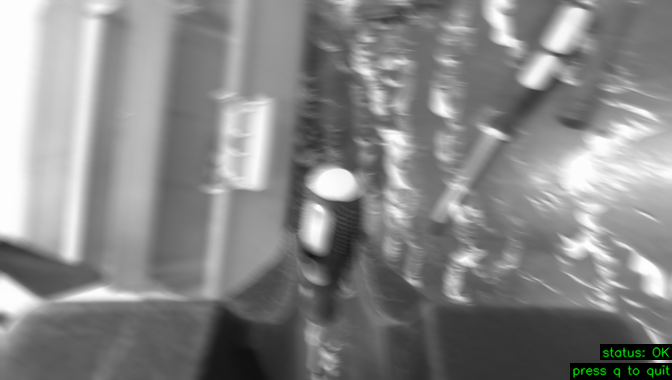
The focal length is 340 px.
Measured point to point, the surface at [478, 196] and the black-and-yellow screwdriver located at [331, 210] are 201 mm apart.
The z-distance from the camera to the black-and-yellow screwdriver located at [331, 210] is 124 mm.
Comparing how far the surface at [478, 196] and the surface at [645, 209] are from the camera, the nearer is the surface at [645, 209].
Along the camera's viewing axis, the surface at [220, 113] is 552 mm out.
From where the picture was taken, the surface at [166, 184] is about 516 mm away.
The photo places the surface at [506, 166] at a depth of 273 mm.
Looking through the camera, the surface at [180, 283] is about 504 mm away.
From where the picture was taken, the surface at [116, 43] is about 506 mm away.
